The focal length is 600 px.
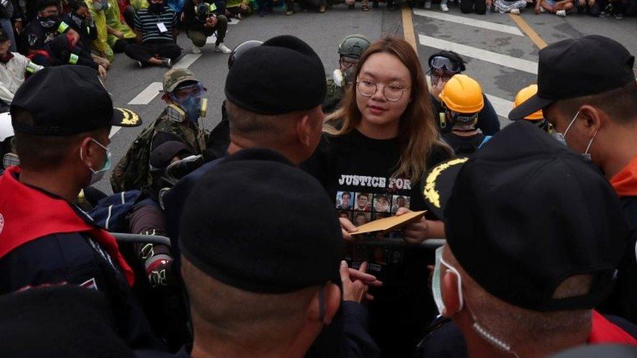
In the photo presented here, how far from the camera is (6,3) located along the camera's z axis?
947cm

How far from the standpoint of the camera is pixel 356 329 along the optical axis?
1.91 meters

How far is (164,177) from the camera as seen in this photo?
3.51 meters

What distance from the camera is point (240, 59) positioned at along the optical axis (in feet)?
7.48

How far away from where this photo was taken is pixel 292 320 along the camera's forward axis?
4.54 ft

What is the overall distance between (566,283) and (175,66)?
10.4 metres

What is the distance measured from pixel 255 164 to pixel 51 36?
9358mm

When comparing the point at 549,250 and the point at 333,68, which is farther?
the point at 333,68

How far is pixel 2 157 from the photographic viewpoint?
4223mm

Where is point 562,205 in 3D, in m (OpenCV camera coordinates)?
(0.52, 0.06, 1.29)

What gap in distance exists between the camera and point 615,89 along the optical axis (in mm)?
2439

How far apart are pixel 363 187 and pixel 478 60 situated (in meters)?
8.57

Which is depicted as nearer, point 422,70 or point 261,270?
point 261,270

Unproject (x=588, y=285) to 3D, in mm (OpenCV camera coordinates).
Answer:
(595, 236, 1332)

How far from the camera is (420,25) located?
1294cm

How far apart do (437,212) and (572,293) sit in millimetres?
857

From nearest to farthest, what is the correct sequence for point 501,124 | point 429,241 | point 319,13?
point 429,241
point 501,124
point 319,13

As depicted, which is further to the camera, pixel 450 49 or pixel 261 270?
pixel 450 49

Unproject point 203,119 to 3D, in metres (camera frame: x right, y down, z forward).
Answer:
(-1.60, -0.83, 8.45)

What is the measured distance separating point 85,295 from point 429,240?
5.72ft

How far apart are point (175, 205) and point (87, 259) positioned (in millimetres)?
348

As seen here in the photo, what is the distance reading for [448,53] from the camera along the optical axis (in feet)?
19.1

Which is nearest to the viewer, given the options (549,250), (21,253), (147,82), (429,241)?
(549,250)
